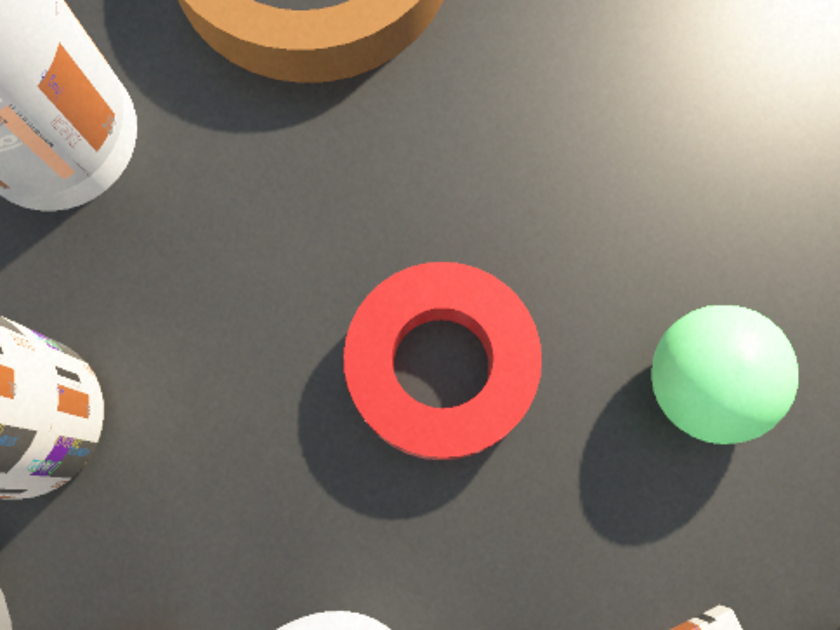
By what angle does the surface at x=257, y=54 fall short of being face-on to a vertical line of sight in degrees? 90
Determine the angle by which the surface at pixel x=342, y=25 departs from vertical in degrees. 90
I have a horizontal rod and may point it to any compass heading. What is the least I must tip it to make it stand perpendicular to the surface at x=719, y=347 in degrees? 66
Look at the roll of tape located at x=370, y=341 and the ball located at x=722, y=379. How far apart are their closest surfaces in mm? 34
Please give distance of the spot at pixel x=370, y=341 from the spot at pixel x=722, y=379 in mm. 106
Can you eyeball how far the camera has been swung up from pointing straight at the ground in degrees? 12
